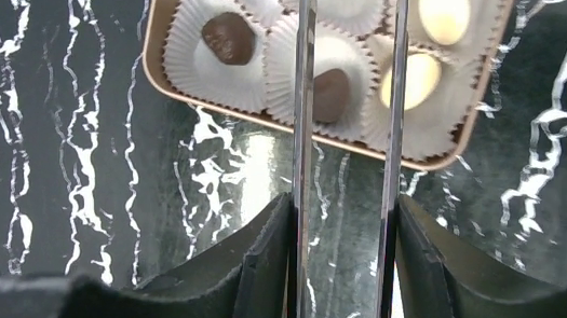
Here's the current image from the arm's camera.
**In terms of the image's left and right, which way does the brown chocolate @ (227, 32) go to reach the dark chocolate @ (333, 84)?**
right

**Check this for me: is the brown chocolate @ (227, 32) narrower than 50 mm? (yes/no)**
yes

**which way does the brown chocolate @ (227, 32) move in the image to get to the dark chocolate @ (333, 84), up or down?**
down

